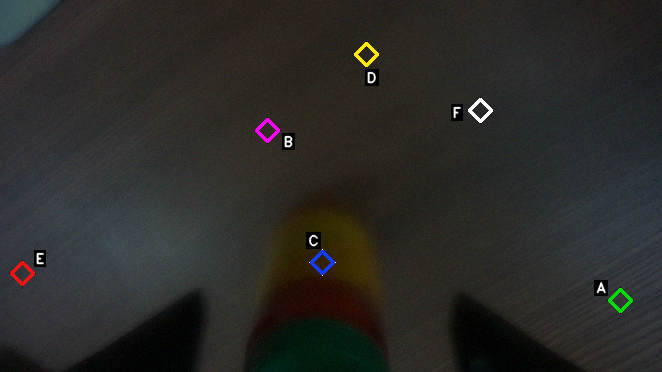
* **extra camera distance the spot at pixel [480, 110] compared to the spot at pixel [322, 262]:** 9.6 centimeters
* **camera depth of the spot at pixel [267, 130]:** 22.2 centimeters
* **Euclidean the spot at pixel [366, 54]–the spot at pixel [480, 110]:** 8.4 centimeters
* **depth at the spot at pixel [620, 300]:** 23.9 centimeters
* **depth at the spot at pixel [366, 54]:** 21.6 centimeters
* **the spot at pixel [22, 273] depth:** 23.3 centimeters
